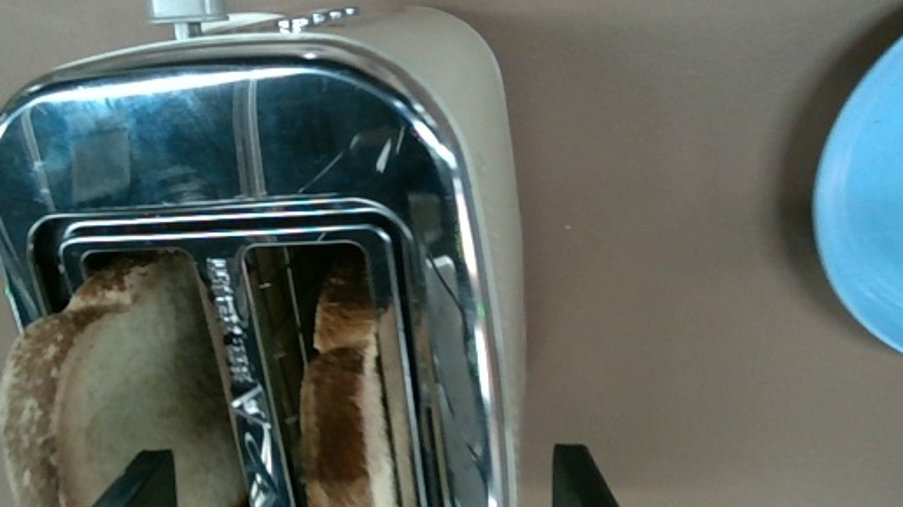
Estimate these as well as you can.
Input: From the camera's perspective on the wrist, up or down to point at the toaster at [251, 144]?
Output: up
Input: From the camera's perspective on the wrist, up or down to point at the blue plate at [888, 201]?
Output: up
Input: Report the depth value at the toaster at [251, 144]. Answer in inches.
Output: 7.1
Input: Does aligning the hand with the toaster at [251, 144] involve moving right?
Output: nope
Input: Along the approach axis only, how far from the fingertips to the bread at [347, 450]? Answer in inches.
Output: 0.5
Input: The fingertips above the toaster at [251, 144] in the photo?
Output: nope
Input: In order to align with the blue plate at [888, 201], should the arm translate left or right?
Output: right
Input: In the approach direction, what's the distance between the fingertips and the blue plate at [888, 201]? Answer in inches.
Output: 6.6
